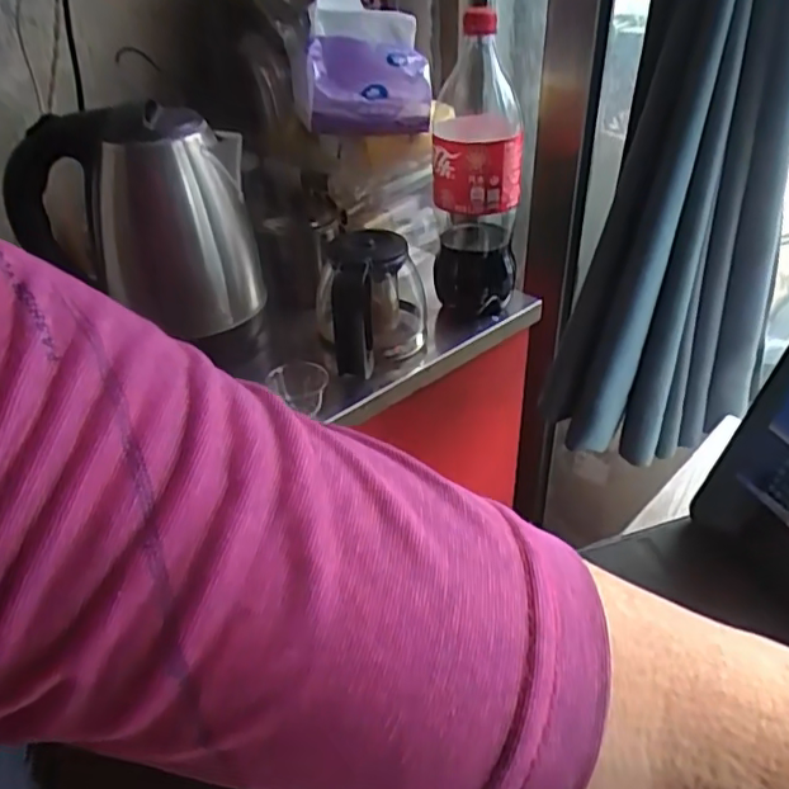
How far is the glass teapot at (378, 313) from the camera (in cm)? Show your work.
Endpoints: (367, 229), (367, 378)
Actual size ≈ 14.1 cm
Size in pixels = 378 - 229 = 149 px
Focal length ≈ 710 px
Distance from the camera = focal length × actual size / size in pixels = 710 × 14.1 / 149 = 67.2 cm
